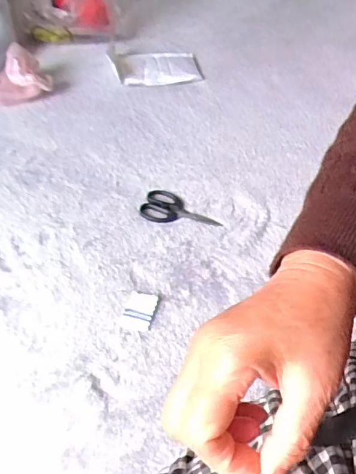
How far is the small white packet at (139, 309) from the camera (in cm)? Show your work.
Endpoints: (146, 293), (132, 331)
Real size ≈ 4.7 cm
Size in pixels = √((146 − 132)² + (331 − 293)²) = 40 px
Focal length ≈ 460 px
Depth = focal length × real size ÷ size in pixels = 460 × 4.7 ÷ 40 = 54.0 cm
